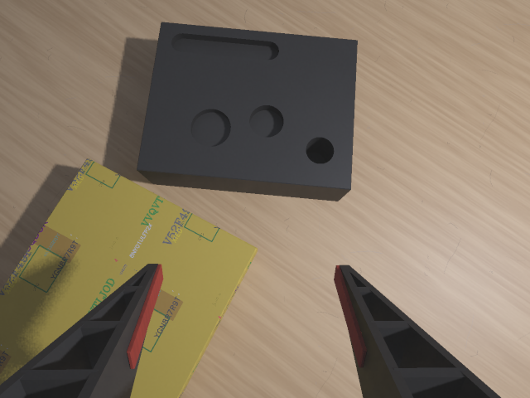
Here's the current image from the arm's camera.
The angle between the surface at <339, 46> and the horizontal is 0 degrees.
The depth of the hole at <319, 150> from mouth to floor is 0.032 meters.
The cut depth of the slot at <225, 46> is 0.006 meters.
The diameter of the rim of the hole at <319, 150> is 0.019 meters.
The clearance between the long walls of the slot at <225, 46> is 0.015 meters.
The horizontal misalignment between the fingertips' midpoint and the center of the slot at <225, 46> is 0.160 meters.
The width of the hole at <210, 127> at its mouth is 0.027 meters.
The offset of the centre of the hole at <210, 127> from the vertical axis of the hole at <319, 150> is 0.076 meters.
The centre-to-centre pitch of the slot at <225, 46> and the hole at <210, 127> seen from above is 0.062 meters.
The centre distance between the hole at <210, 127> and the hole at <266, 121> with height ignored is 0.038 meters.
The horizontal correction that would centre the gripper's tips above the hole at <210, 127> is 0.102 meters.
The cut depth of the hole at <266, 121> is 0.008 meters.
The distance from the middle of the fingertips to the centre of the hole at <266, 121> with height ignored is 0.102 meters.
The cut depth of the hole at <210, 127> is 0.005 meters.
